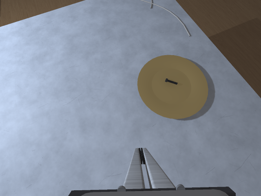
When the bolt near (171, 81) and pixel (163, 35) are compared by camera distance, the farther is pixel (163, 35).
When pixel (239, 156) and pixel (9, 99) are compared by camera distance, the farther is pixel (9, 99).
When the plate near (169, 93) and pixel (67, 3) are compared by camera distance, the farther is pixel (67, 3).
